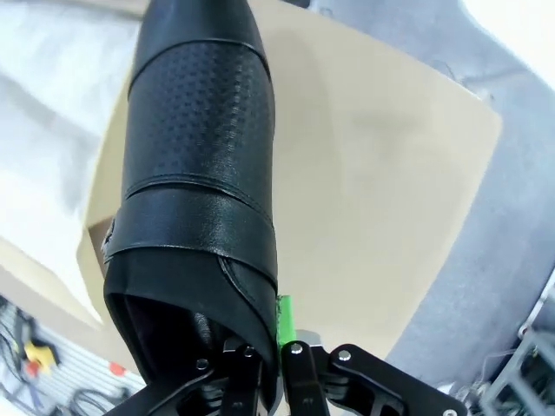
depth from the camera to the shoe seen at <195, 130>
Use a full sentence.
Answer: Along the camera's viewing axis, the shoe seen at <195, 130> is 10.6 centimeters out.
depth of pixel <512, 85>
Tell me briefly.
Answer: Along the camera's viewing axis, pixel <512, 85> is 108.7 centimeters out.
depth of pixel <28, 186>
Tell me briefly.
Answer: Along the camera's viewing axis, pixel <28, 186> is 25.3 centimeters out.
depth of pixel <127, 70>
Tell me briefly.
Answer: Along the camera's viewing axis, pixel <127, 70> is 24.4 centimeters out.
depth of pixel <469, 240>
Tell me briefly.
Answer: Along the camera's viewing axis, pixel <469, 240> is 127.1 centimeters out.
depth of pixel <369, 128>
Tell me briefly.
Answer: Along the camera's viewing axis, pixel <369, 128> is 34.5 centimeters out.
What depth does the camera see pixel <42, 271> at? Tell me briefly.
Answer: The distance between the lens and pixel <42, 271> is 40.3 centimeters.
